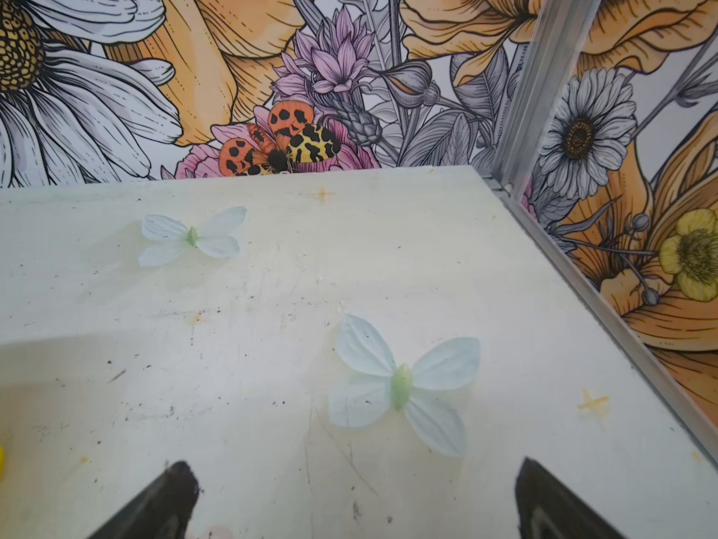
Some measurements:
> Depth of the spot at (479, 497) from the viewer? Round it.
7 in.
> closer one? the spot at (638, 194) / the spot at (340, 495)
The spot at (340, 495).
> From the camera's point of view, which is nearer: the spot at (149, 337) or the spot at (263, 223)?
The spot at (149, 337).
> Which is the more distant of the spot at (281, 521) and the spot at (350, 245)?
The spot at (350, 245).
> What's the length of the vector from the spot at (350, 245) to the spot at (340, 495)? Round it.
8 in.
